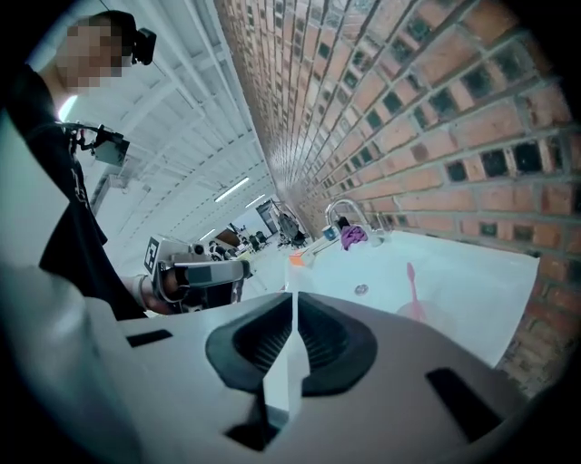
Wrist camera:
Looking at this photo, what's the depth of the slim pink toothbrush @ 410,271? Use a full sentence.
The slim pink toothbrush @ 410,271 has a depth from the camera of 202 mm.
